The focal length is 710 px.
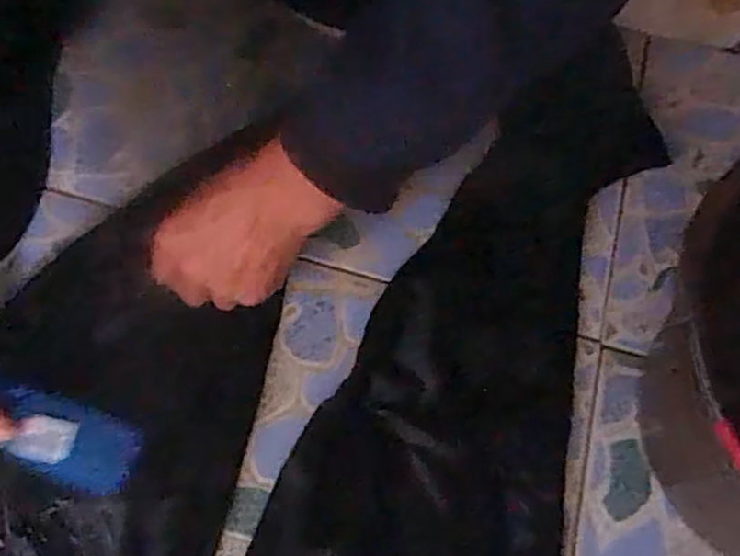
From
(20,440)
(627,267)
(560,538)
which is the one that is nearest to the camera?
(20,440)

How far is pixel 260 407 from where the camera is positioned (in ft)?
1.567

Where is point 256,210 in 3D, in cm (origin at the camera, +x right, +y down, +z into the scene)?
(-6.4, -3.8, 39.7)

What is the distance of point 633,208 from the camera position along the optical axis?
548 millimetres

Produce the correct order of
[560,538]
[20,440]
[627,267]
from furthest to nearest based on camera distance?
[627,267]
[560,538]
[20,440]

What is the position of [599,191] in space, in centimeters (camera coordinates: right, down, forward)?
(17.7, -6.7, 55.1)

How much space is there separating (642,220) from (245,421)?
1.075ft

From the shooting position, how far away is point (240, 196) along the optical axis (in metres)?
0.394

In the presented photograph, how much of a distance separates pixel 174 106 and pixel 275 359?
0.224 m

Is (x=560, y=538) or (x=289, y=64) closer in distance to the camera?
(x=560, y=538)

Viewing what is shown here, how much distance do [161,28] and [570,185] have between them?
0.352m

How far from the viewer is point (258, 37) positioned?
22.68 inches

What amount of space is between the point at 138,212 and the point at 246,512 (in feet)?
0.745

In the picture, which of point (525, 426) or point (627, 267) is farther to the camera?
point (627, 267)

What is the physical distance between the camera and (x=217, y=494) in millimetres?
456

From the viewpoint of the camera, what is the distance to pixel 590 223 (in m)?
0.543

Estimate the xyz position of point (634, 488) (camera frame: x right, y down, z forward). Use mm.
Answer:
(171, 136, 473)

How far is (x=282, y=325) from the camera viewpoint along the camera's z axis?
49.9cm

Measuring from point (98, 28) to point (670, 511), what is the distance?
1.783ft

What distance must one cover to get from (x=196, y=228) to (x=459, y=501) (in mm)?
240

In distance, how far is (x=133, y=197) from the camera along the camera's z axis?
52.4 cm

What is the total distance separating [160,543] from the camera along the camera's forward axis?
1.453 feet
